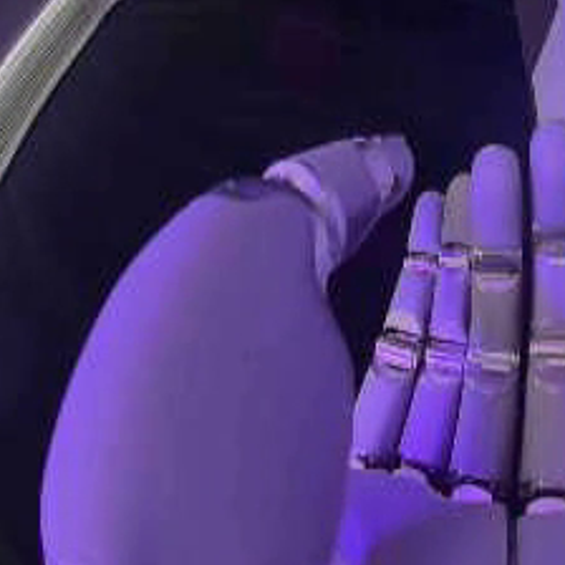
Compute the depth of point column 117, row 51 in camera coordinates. ~4.4 ft.
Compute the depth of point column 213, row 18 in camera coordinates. ~3.8 ft.
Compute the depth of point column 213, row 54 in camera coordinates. ~3.6 ft.
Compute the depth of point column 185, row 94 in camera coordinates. ~3.5 ft.
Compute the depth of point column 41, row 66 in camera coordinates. ~4.7 ft.
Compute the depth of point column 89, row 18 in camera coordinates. ~5.1 ft.
